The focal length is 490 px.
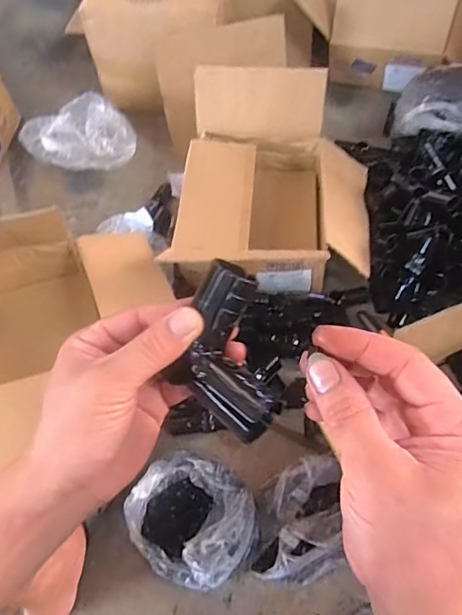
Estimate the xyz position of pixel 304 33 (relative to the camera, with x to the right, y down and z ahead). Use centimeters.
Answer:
(19.1, -71.6, 126.4)

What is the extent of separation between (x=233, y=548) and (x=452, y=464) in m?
0.553

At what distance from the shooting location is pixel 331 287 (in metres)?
1.017

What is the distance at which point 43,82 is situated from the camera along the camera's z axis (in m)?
1.464

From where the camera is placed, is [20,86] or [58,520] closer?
[58,520]

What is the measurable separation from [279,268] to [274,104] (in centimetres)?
37.9

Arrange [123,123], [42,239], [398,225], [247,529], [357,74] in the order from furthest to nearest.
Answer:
[357,74]
[123,123]
[398,225]
[42,239]
[247,529]

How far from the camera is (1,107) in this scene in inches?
46.93

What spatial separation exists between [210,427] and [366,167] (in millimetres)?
679

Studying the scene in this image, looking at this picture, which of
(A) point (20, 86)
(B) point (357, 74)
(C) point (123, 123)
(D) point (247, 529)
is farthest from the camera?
(A) point (20, 86)

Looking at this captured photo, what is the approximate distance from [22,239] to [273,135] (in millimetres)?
560

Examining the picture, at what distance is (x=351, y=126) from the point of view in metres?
1.284

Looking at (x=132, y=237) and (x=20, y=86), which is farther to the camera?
(x=20, y=86)

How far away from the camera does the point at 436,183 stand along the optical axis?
39.45 inches

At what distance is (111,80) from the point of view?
120.1 centimetres

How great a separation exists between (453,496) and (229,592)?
618mm

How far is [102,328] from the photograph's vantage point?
31.6cm

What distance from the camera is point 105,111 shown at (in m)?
1.130

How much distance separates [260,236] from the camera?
38.89 inches

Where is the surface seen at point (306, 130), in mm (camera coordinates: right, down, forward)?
(162, -378, 1036)

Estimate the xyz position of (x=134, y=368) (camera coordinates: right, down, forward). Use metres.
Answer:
(-0.056, 0.035, 0.282)

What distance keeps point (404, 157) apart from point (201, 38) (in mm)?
520

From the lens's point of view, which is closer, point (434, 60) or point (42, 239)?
point (42, 239)
